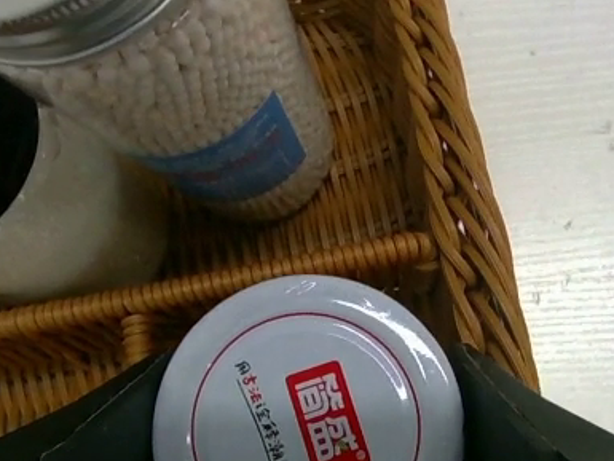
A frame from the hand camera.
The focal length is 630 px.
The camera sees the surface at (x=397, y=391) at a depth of 11.2 centimeters.
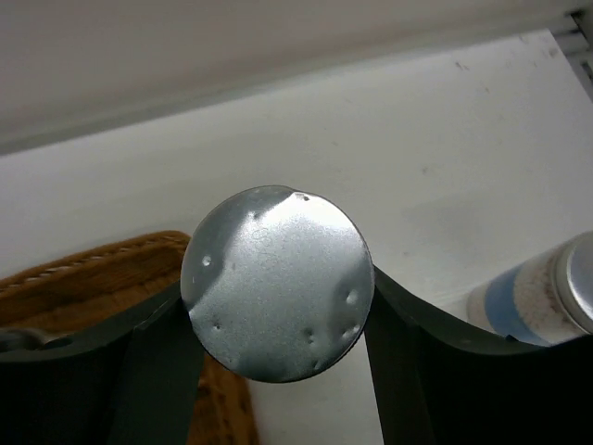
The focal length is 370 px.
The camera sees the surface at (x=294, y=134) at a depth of 39.9 centimeters.
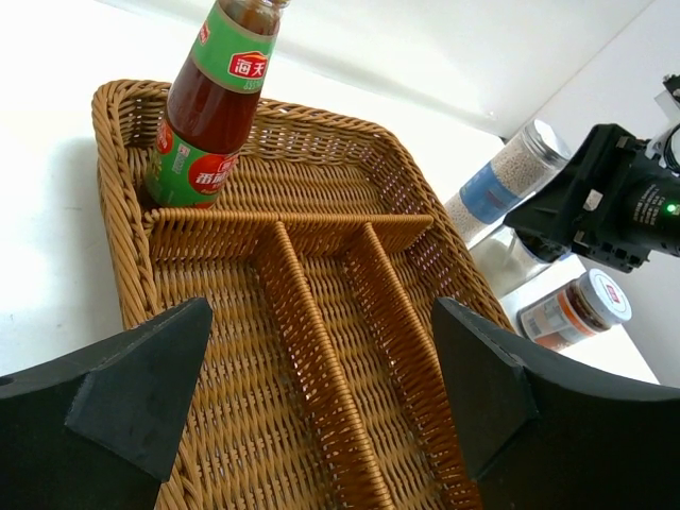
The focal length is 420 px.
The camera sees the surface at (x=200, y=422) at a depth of 24.0 centimeters.
